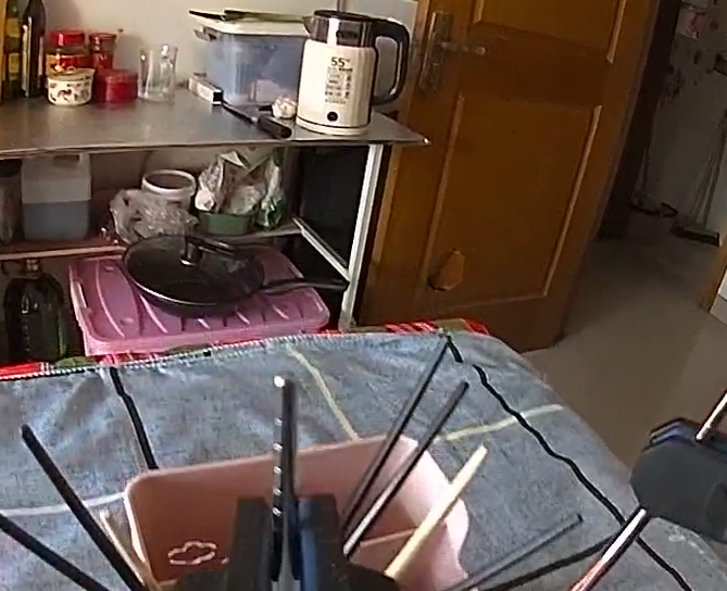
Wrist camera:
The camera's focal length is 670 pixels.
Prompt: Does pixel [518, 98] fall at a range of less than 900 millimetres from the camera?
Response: no

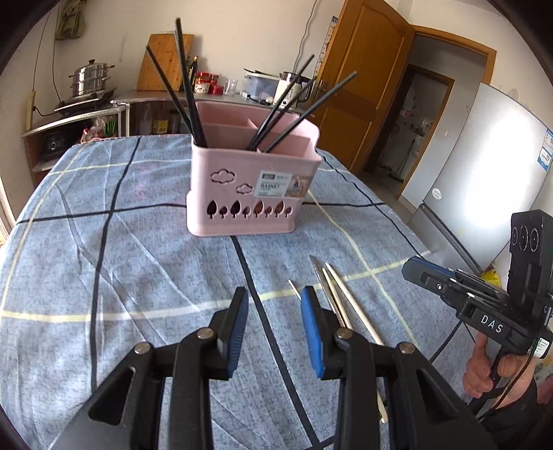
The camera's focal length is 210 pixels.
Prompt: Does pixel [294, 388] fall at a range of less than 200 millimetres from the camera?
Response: yes

